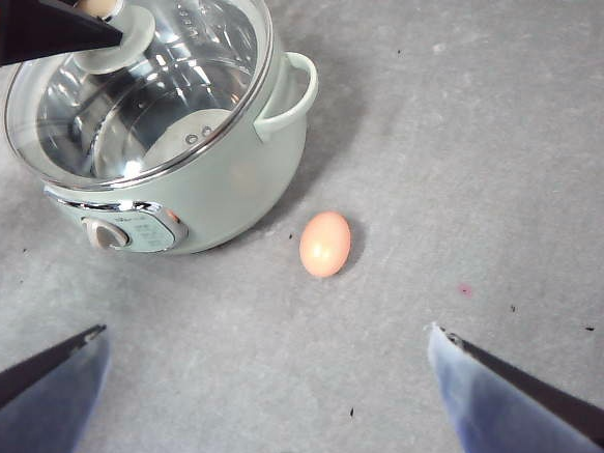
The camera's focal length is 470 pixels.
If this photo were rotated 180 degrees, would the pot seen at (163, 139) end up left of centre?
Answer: no
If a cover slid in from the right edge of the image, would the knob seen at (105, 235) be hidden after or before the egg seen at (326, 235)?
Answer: after
